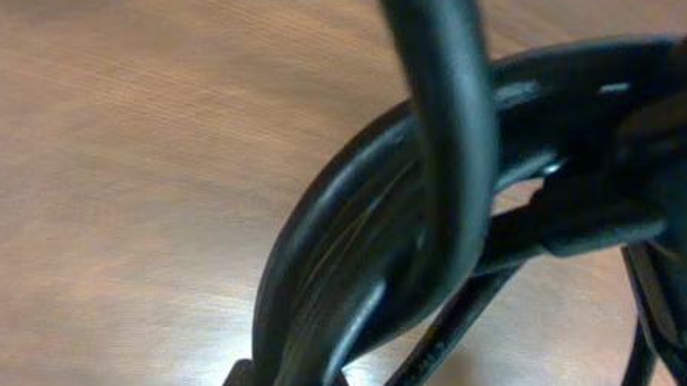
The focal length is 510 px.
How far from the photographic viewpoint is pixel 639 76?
0.081 meters

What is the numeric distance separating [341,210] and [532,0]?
0.277 m

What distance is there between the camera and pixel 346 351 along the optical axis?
0.076m

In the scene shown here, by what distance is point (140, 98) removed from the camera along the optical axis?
0.742ft

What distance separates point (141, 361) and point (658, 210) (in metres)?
0.244

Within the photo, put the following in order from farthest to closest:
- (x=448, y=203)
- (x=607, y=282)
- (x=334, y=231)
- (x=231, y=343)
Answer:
(x=607, y=282) → (x=231, y=343) → (x=334, y=231) → (x=448, y=203)

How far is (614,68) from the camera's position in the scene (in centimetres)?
8.1

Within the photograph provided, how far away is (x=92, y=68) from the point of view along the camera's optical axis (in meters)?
0.215

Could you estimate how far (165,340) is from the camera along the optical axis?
25.2 cm

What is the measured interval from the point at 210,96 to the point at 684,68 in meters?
0.201

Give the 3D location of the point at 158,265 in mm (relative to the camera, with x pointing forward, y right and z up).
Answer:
(243, -93, -36)

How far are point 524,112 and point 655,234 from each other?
26mm

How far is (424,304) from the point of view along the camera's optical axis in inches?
3.03

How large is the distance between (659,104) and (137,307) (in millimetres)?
235

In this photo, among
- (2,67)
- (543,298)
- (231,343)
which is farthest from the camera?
(543,298)

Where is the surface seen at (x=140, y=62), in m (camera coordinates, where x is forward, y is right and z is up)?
(0.224, -0.093, 0.060)

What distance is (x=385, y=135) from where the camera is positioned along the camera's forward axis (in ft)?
0.285

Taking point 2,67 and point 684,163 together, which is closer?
point 684,163

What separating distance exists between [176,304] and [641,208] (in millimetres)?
224

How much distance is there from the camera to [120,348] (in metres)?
0.242

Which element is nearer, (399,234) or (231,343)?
(399,234)

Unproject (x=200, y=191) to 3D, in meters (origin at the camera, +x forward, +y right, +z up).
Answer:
(0.246, -0.071, 0.001)

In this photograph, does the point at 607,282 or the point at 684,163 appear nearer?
the point at 684,163
